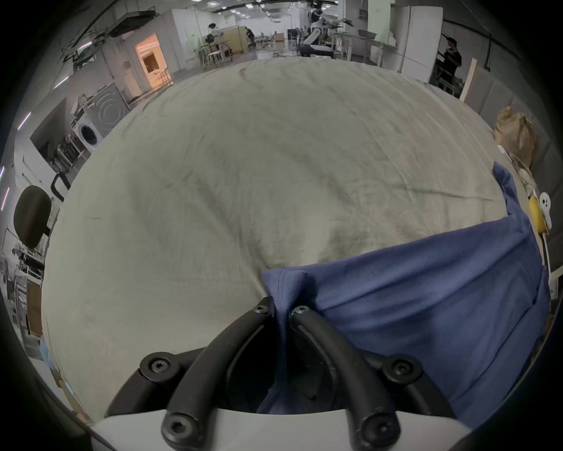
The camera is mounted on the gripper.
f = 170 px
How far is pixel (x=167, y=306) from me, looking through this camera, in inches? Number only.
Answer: 3.5
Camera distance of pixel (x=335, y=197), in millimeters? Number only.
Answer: 115
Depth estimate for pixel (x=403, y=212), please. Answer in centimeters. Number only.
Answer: 10.6
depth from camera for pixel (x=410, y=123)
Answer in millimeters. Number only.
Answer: 169
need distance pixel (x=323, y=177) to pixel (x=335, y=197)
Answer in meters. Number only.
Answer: 0.020
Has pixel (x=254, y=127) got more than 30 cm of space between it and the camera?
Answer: no
